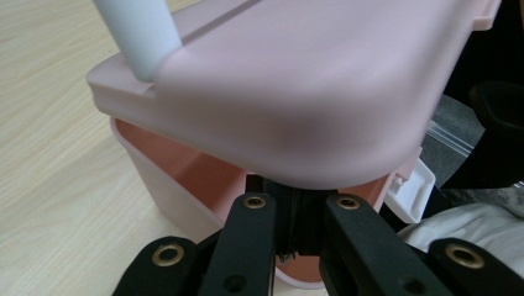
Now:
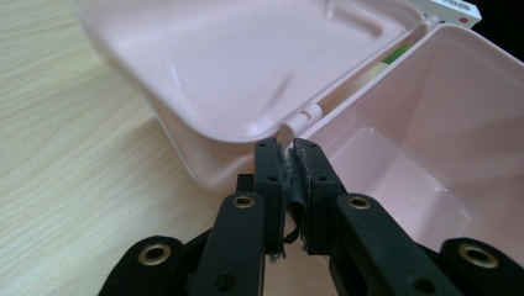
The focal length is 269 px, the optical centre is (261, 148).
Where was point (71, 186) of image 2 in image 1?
[14, 165]
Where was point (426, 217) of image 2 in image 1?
hidden
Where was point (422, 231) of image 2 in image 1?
hidden
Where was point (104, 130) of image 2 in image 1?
[41, 120]
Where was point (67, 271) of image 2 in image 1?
[14, 224]
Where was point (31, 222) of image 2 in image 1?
out of view
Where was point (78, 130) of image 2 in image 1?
[19, 122]
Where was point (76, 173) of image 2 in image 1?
[18, 155]
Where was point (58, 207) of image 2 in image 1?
[4, 181]
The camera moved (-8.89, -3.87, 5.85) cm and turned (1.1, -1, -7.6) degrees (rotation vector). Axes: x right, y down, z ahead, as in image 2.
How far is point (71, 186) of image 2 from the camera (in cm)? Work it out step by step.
Match in image 1: (14, 165)
Lens distortion: small
With the camera's turn undone = (14, 165) rotated by (-1.1, 1, 7.6) degrees = (22, 138)
Disparity in x = 22 - 71 = -49 px
Pixels from centre = 22 - 261 = -239 px
Depth = (focal length * move right - pixels from centre * move ahead) / disparity = (269 * (-8.89) - (-239) * 5.85) / (-49) = (-2391.41 - (-1398.15)) / (-49) = -993.26 / (-49) = 20.3 cm
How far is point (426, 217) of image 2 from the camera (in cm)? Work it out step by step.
Match in image 1: hidden, so can't triangulate
Depth: about 25.2 cm
